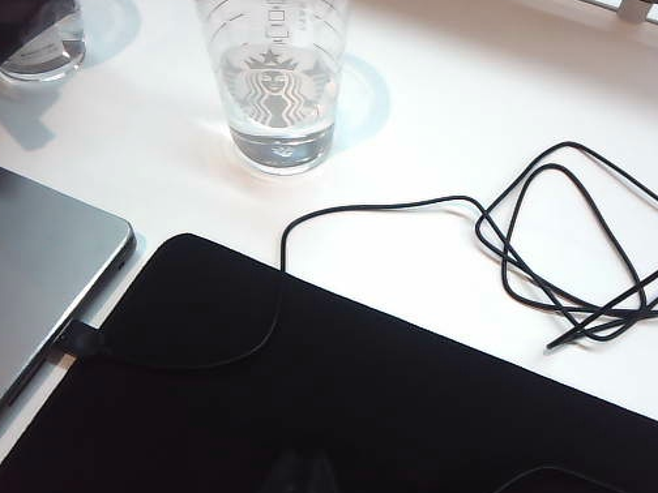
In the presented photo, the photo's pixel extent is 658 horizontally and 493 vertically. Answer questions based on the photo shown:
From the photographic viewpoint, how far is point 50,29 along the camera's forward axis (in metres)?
0.389

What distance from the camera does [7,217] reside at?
33.0 centimetres

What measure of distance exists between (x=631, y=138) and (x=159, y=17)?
0.354m

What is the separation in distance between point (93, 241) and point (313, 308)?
122 mm

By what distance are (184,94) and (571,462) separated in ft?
1.074

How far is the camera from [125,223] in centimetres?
33.0

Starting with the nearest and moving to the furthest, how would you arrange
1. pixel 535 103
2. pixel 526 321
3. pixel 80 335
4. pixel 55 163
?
1. pixel 80 335
2. pixel 526 321
3. pixel 55 163
4. pixel 535 103

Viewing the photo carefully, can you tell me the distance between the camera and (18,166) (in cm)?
37.7

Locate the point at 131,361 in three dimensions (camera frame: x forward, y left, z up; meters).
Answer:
(0.300, 0.097, -0.057)

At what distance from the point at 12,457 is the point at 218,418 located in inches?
3.61

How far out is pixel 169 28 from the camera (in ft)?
1.482

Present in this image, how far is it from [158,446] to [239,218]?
0.137 metres

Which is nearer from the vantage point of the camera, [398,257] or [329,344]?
[329,344]

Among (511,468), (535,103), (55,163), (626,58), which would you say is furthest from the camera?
(626,58)

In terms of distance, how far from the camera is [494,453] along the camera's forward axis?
0.281 m

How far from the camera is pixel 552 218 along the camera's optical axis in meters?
0.362

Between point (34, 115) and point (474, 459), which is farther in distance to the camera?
point (34, 115)

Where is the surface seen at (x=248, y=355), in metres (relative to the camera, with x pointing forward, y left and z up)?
(0.304, 0.041, -0.055)

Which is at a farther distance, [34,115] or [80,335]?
[34,115]

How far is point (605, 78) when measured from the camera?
17.05 inches

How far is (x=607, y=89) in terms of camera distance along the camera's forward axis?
42.7cm

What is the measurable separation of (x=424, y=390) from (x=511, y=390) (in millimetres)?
44

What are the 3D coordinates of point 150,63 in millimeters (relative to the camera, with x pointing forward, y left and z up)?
(430, 126, 130)
